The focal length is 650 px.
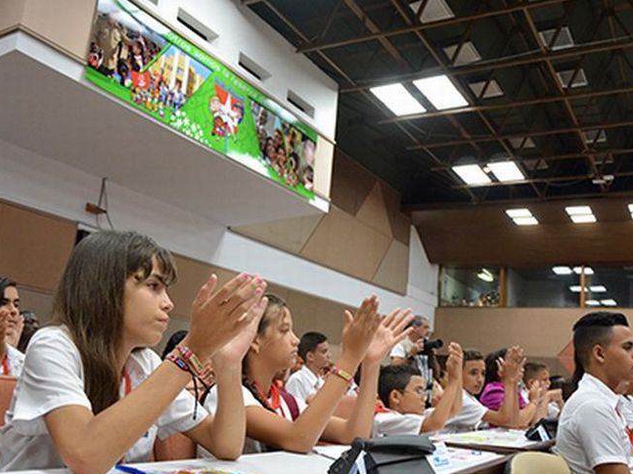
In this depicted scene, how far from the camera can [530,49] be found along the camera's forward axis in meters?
7.67

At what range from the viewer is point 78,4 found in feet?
16.2

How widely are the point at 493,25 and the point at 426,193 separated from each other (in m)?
4.86

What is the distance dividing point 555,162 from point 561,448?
28.3ft

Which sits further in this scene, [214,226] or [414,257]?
[414,257]

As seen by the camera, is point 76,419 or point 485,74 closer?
point 76,419

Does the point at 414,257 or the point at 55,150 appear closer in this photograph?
the point at 55,150

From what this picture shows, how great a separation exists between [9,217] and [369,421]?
4.49 meters

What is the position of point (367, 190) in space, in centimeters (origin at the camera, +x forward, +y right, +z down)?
(1077, 85, -78)

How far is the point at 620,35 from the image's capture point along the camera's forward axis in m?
7.56

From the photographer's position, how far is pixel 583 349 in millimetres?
2923

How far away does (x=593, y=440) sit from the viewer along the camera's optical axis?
245 cm

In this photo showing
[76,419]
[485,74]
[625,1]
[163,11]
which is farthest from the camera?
[485,74]

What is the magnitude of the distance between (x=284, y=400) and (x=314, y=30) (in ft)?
18.5

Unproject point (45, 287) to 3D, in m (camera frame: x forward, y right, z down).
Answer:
(6.04, -2.51, 0.47)

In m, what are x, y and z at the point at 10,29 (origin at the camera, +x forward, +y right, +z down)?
(4.56, -2.12, -1.44)

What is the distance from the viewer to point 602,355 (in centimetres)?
284

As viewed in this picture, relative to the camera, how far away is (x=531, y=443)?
304 centimetres

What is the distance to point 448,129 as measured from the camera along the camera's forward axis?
9721 mm

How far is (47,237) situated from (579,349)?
487cm

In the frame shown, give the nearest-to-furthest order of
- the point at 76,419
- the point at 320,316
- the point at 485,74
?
1. the point at 76,419
2. the point at 485,74
3. the point at 320,316

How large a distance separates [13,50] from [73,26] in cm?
53

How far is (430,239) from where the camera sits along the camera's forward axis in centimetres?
1256
